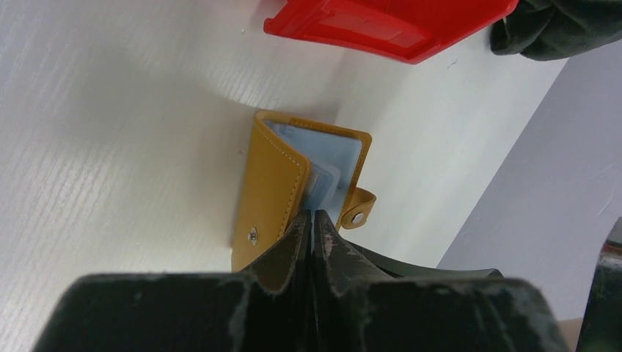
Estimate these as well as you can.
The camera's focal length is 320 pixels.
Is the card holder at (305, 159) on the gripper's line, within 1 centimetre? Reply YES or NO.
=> NO
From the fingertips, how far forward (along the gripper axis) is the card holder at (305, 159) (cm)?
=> 1.3 centimetres
